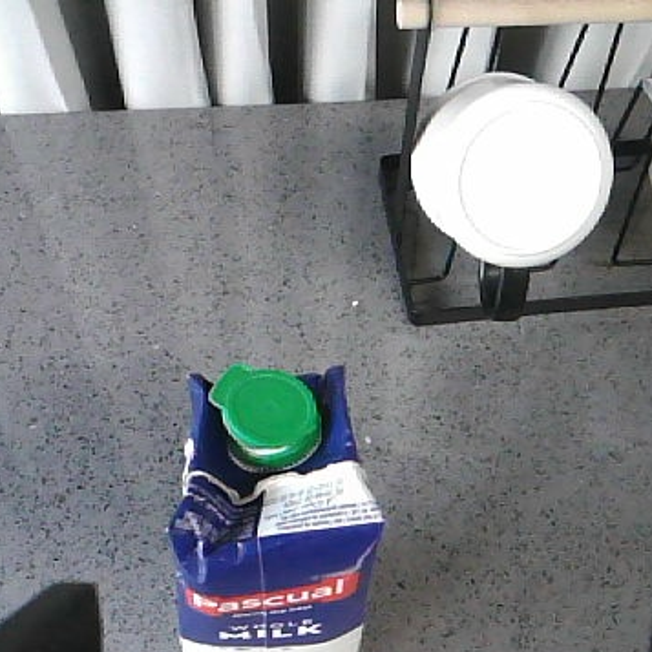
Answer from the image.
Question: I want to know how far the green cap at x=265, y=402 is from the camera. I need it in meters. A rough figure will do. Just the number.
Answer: 0.29

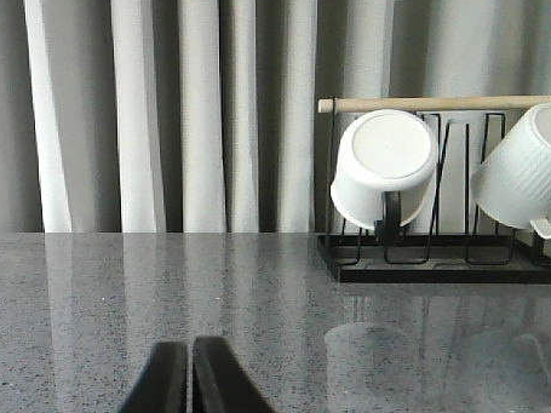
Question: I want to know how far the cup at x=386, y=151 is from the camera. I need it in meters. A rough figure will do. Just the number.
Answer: 0.55

